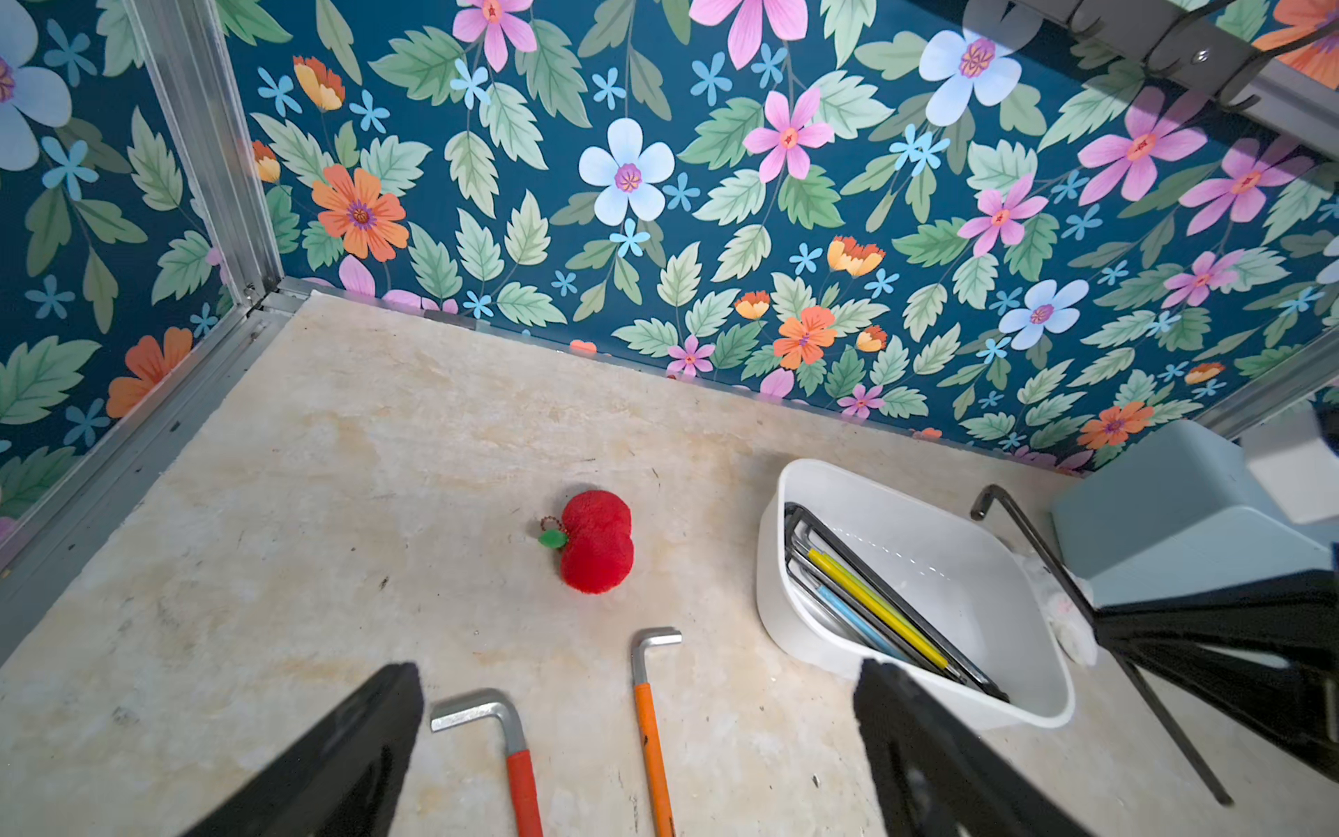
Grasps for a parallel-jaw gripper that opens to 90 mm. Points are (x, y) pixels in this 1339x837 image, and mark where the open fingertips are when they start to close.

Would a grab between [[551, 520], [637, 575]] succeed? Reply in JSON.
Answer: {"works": true}

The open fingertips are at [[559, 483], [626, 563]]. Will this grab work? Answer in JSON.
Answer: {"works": false, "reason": "finger_hits_object"}

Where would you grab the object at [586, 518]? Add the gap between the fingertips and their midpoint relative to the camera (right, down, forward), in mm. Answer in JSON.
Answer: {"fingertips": [[536, 523], [640, 567]], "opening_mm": 90, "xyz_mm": [-49, 94, 377]}

